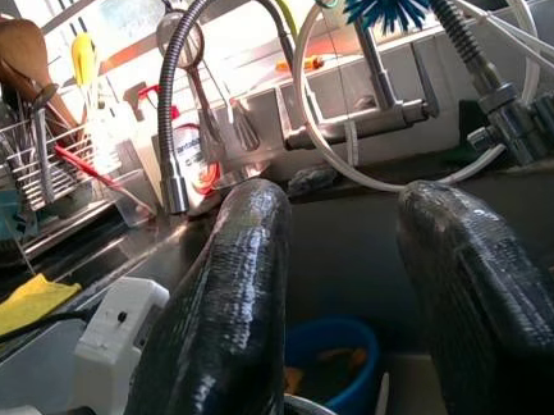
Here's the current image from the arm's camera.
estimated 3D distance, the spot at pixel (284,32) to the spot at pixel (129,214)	0.418 m
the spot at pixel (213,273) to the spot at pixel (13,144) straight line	0.790 m
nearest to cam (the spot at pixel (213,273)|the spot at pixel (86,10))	The spot at pixel (213,273)
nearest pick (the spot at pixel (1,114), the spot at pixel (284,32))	The spot at pixel (284,32)
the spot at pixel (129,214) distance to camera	0.826 m
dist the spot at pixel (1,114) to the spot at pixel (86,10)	0.219 m
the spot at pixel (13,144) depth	0.750 m
